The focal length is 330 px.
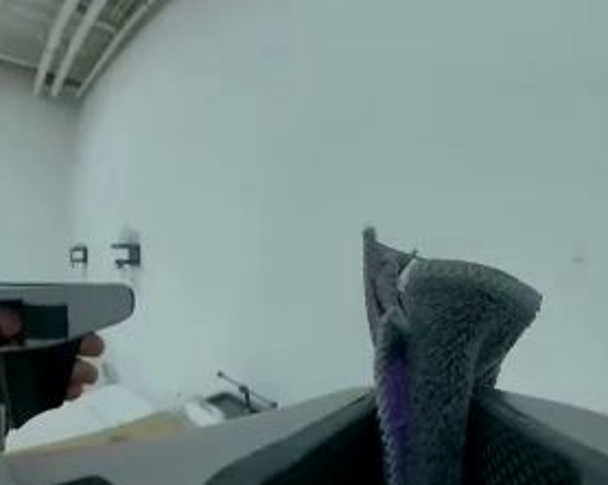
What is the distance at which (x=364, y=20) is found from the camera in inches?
29.19

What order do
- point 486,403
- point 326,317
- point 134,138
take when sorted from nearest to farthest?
1. point 486,403
2. point 326,317
3. point 134,138

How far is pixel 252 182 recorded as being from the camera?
99.3cm

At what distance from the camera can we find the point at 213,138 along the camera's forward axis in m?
1.183

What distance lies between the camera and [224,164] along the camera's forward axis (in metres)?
1.112

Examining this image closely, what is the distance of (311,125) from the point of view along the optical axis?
0.837 m

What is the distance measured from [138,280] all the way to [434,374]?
173.4 cm

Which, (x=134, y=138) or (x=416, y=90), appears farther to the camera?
(x=134, y=138)

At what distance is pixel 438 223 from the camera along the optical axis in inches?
22.88

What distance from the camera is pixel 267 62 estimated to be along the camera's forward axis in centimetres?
100.4

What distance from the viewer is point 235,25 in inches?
46.93

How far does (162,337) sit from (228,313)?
0.533m

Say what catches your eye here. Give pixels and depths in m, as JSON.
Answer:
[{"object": "grey-and-purple cloth", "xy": [436, 355], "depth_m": 0.084}]

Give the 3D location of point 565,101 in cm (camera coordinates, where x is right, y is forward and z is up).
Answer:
(42.6, 41.1, 25.0)

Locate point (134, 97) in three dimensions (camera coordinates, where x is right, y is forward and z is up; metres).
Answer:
(-1.024, 1.886, 0.805)

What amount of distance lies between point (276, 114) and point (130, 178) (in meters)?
1.188

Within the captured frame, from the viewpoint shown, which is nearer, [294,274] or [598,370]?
[598,370]

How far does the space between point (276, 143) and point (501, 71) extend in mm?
616
